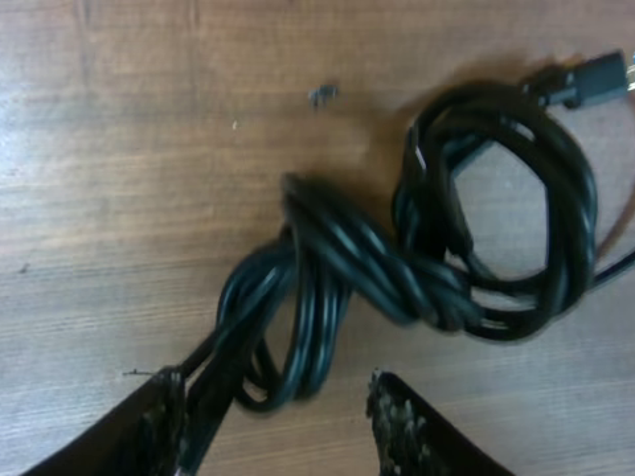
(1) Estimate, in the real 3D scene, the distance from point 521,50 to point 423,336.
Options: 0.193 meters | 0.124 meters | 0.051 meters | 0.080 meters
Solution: 0.124 meters
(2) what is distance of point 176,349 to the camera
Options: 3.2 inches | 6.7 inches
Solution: 6.7 inches
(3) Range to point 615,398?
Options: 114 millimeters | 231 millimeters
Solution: 231 millimeters
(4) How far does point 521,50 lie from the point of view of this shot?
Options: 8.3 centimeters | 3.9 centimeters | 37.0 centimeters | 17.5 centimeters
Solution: 17.5 centimeters
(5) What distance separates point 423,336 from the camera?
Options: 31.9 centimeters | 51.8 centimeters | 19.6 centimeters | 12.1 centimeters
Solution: 19.6 centimeters
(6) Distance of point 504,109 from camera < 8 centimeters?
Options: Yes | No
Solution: No
